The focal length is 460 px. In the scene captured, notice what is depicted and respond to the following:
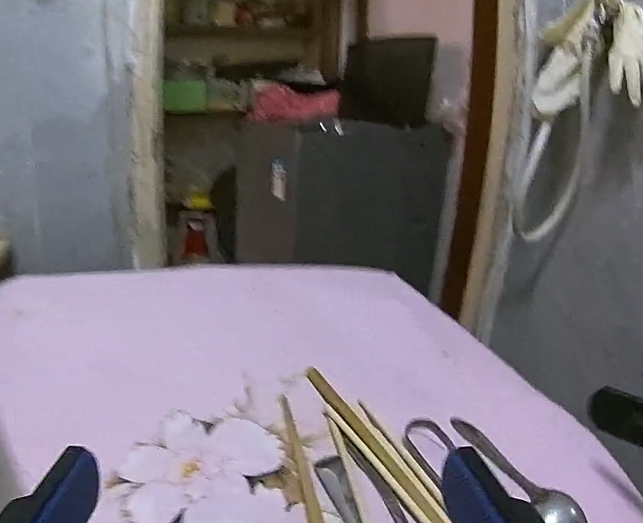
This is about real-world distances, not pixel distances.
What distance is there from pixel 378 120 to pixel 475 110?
0.517m

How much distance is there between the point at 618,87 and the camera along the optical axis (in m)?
0.610

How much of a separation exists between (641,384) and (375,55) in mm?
1247

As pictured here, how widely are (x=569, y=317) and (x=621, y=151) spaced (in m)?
0.375

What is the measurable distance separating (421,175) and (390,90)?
315 millimetres

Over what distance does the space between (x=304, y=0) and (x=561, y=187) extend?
1555 millimetres

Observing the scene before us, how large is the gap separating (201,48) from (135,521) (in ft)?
6.414

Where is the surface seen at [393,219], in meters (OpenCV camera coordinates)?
(0.209, -0.123, 1.303)

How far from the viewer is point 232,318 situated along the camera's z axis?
0.403 m

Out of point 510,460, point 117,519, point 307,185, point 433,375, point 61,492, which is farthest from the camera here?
point 307,185

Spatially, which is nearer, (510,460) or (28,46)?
(510,460)

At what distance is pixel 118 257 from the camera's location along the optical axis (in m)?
0.692

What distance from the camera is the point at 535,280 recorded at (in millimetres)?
991

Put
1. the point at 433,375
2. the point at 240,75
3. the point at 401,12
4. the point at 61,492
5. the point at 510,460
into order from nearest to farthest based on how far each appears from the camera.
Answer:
the point at 61,492
the point at 510,460
the point at 433,375
the point at 401,12
the point at 240,75

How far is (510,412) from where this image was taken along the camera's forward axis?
1.015 feet

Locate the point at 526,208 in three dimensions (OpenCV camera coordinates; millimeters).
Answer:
(449, -127, 924)

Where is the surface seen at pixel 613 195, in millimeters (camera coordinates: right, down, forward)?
(584, -150, 768)

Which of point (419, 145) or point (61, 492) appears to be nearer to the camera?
point (61, 492)

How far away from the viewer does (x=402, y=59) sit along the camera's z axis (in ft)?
4.290

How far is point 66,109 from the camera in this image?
58.1 centimetres

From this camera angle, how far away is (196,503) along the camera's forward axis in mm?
209

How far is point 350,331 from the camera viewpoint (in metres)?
0.404

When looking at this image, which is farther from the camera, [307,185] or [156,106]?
[307,185]
